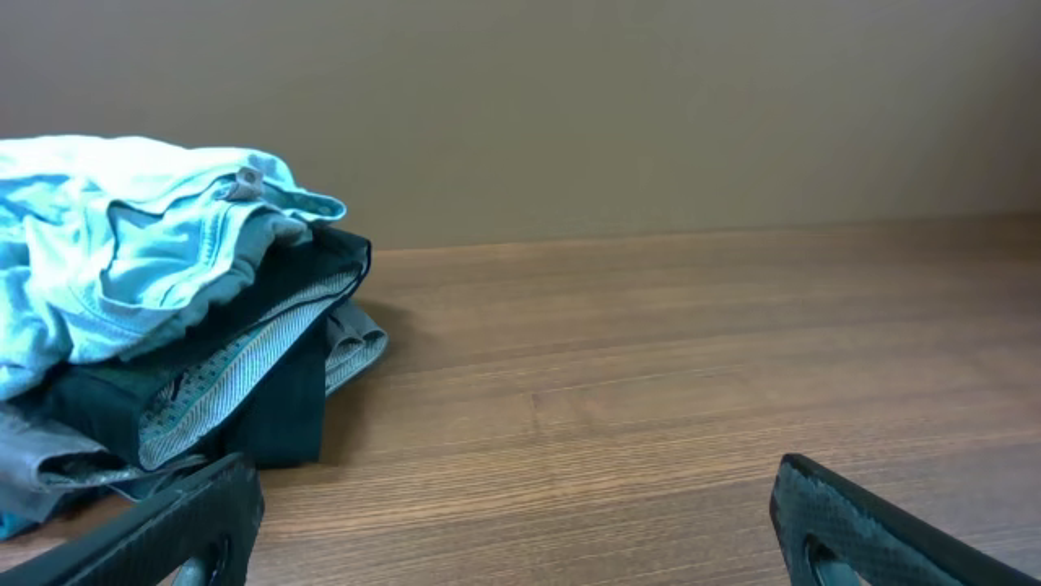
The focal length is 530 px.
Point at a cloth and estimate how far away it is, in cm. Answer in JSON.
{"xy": [147, 404], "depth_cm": 24.6}
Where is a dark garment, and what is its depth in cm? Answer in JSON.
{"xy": [95, 397], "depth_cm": 24.6}
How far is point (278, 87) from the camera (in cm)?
50.3
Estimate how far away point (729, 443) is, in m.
0.347
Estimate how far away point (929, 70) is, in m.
0.610
